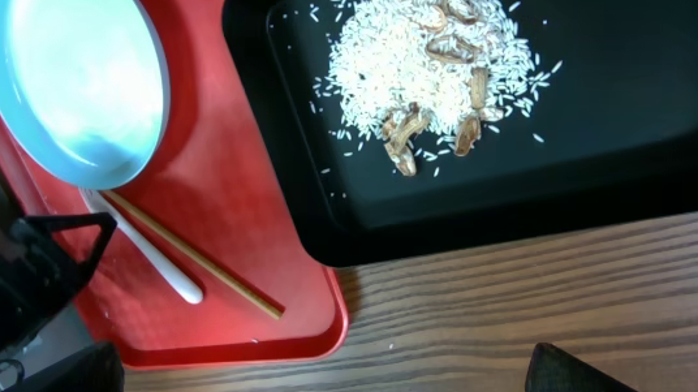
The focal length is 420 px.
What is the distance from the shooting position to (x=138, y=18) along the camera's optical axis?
0.302m

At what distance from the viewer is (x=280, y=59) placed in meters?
0.286

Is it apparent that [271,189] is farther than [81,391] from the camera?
Yes

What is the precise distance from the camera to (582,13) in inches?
9.17

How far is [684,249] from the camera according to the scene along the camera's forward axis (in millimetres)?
259

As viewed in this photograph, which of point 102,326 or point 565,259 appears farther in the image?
point 102,326

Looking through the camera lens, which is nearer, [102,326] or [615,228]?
[615,228]

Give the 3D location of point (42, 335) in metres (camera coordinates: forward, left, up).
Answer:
(0.397, 0.306, -0.139)

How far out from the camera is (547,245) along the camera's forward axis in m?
0.281

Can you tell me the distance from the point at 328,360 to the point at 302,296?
65mm

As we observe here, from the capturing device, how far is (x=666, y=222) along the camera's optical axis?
25.7 cm

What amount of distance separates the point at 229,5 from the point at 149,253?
0.768 ft

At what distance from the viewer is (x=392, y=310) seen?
1.080ft

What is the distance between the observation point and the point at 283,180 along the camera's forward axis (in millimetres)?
280

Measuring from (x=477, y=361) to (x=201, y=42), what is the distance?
31.2cm

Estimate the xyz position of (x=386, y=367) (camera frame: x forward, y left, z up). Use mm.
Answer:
(349, -30, -143)

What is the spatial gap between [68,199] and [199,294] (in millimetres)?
160

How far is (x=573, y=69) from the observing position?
242mm

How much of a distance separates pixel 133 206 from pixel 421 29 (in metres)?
0.280

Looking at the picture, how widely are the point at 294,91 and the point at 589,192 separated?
19.6cm

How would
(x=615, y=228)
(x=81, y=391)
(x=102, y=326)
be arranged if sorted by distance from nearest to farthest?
(x=81, y=391) < (x=615, y=228) < (x=102, y=326)

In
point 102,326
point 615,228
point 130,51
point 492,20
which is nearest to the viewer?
point 492,20

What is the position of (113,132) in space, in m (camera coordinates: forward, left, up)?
(0.342, 0.197, 0.054)
